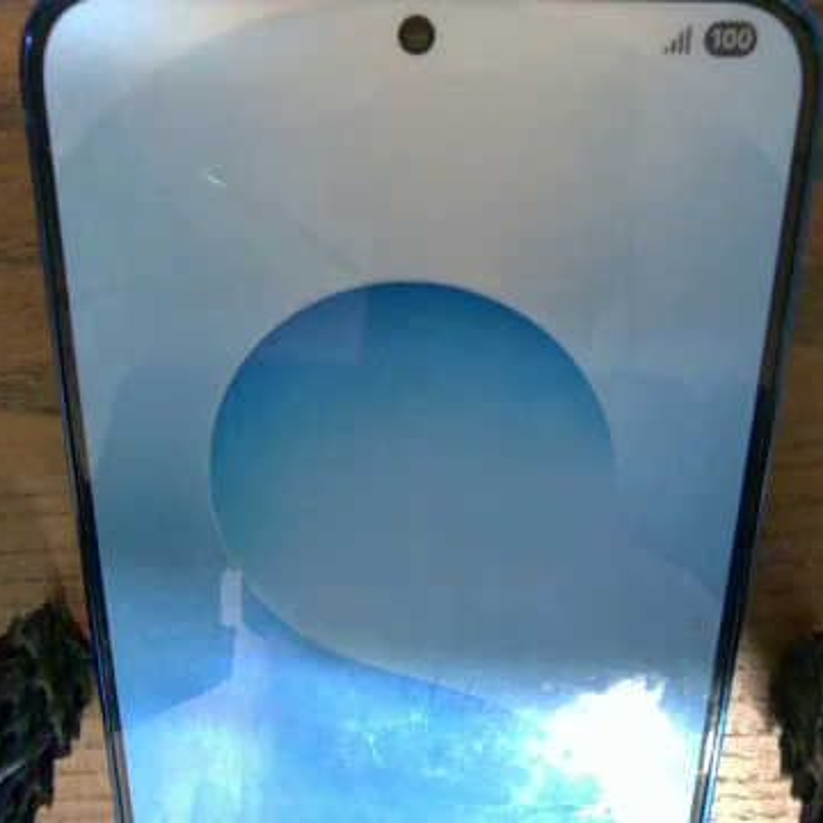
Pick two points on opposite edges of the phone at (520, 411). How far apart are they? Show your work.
Physical span ≈ 7.4 cm
Opposite edges: (65, 411), (773, 411)
Span in the image = 773 - 65 = 708 px
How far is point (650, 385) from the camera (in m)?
0.076
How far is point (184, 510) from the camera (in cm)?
8.1
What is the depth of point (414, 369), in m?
0.076
